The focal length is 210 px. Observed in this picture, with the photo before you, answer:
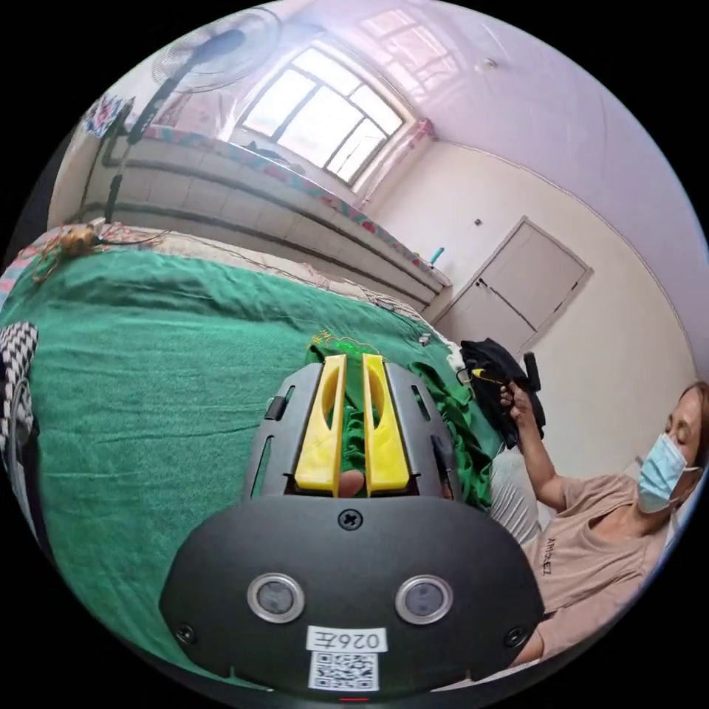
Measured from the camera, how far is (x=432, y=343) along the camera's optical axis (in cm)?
114.0

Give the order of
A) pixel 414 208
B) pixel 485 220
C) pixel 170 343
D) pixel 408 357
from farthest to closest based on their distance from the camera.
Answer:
pixel 414 208, pixel 485 220, pixel 408 357, pixel 170 343

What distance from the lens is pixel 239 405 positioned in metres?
0.28

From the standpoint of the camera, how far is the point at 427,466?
6.5cm

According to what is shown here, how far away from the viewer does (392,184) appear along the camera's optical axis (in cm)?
322.9

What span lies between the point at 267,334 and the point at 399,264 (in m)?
2.05

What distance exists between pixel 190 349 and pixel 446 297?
327.1 cm

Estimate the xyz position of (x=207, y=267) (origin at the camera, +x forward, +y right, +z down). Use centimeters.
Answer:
(42.1, -38.6, -23.8)

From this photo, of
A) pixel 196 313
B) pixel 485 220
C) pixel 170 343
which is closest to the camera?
pixel 170 343

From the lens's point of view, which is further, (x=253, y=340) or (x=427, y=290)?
(x=427, y=290)

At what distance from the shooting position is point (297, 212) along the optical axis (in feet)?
3.88

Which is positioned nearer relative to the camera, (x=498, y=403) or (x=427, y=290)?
(x=498, y=403)

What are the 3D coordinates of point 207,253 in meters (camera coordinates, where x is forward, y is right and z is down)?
(0.494, -0.463, -0.330)

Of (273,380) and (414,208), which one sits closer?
(273,380)

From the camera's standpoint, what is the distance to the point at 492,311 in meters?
2.51

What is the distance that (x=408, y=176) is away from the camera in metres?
3.12

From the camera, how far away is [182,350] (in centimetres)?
27.0

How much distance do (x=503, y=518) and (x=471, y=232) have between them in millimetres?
3495

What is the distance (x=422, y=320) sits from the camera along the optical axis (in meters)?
1.42

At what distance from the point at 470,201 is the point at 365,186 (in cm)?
195.5

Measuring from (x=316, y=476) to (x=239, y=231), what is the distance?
60.92 inches

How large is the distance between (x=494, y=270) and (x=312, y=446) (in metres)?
3.32

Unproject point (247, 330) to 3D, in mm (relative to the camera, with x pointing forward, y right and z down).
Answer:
(400, -233, -63)
